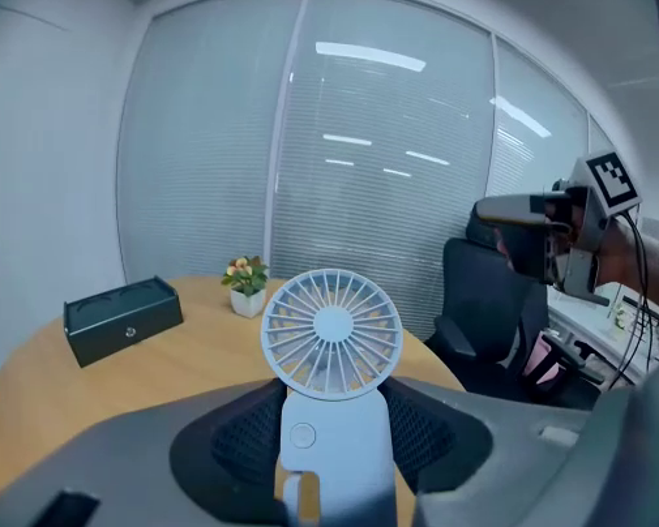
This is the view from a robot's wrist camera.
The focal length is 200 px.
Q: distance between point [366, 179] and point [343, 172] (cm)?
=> 11.1
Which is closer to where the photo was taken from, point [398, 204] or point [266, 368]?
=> point [266, 368]
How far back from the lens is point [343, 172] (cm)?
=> 90.7
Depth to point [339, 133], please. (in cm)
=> 85.6
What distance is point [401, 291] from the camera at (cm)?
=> 104.8
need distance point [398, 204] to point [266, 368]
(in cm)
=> 91.4
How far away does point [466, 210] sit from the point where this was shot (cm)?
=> 93.3
